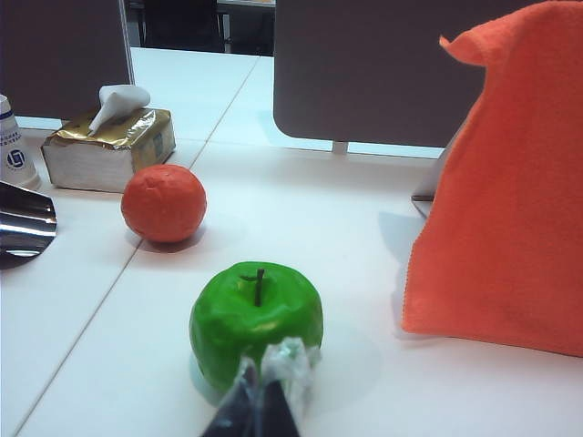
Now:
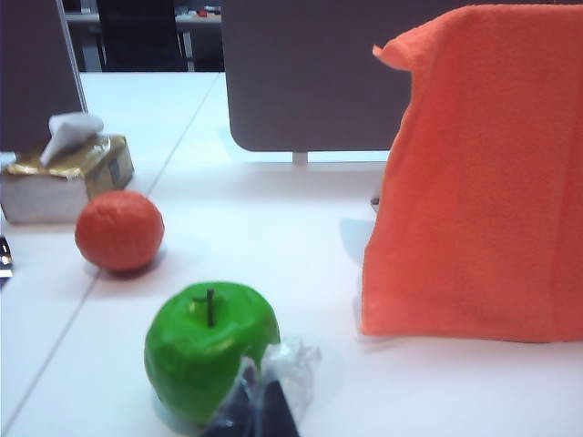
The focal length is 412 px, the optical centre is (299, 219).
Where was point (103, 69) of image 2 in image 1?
[142, 45]
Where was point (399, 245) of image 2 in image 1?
[449, 243]
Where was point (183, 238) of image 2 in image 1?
[222, 217]
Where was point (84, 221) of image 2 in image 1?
[132, 191]
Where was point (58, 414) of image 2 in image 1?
[99, 377]
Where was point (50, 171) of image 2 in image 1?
[98, 140]
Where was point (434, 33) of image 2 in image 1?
[512, 27]
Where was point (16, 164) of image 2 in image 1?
[65, 130]
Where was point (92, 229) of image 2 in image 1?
[139, 200]
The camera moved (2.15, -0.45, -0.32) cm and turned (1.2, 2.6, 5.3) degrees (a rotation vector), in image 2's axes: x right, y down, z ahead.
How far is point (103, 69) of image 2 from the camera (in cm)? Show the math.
In image 1: (142, 45)
Lens distortion: small
Without the rotation = (142, 45) rotated by (-1.2, -2.6, -5.3) degrees = (106, 68)
Shift in x = 106 - 103 = 3 px, too small to triangulate
Estimated depth ~ 275.8 cm
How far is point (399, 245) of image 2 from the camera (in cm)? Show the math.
In image 1: (449, 243)
Lens distortion: small
Without the rotation = (449, 243) rotated by (-1.2, -2.6, -5.3) degrees = (430, 238)
Shift in x = 430 - 399 = 31 px
Pixels from centre = 430 - 299 = 131 px
Depth = (focal length * move right - pixels from centre * move ahead) / shift = (412 * 2.15 - 131 * (-0.32)) / 31 = (885.8 - (-41.92)) / 31 = 927.72 / 31 = 29.9 cm
